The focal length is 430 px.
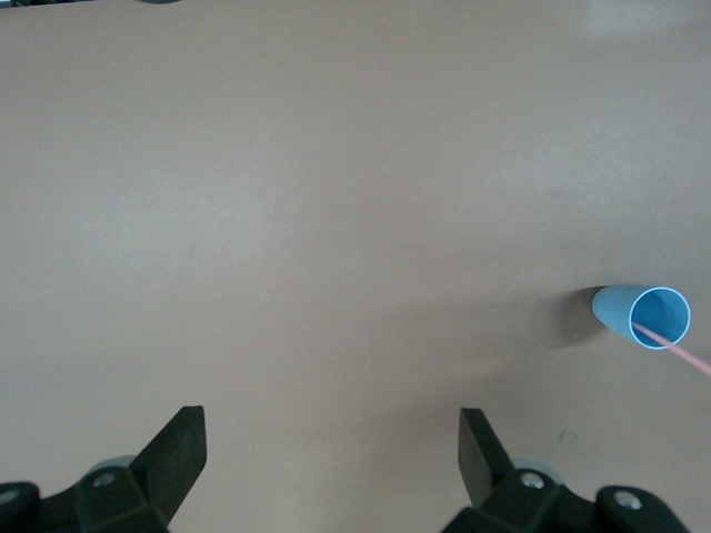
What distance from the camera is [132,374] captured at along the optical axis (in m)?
0.623

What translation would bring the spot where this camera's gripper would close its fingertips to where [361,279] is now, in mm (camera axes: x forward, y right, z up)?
(454, 14, 51)

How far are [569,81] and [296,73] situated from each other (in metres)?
0.383

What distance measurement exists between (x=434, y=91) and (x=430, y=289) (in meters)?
0.278

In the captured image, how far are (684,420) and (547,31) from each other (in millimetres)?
610

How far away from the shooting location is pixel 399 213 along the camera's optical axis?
0.612 meters

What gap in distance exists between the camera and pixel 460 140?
1.984ft

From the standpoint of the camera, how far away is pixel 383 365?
0.631 metres

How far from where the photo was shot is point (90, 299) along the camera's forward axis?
61.2cm

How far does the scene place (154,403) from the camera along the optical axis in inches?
24.71

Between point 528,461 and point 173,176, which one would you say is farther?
point 528,461

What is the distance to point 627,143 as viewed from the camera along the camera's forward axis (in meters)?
0.611

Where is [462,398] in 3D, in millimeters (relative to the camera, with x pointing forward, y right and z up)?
(637, 154, -188)

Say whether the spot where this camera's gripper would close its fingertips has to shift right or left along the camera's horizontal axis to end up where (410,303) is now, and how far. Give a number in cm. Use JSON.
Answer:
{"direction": "right", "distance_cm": 8.5}

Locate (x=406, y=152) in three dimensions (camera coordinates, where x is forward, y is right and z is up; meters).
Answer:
(0.604, 0.066, 0.167)

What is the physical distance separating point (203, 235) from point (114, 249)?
5.04 inches

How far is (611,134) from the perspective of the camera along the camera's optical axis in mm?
609

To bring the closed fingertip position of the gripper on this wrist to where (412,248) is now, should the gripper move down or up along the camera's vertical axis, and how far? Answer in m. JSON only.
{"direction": "up", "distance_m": 0.095}

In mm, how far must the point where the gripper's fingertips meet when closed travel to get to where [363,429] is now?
505

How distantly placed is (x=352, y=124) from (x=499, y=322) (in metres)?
0.353

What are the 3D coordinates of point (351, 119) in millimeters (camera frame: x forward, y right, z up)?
(599, -10, 212)

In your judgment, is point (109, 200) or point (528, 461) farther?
point (528, 461)

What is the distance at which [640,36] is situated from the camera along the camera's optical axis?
23.53 inches

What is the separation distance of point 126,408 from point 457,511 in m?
0.520
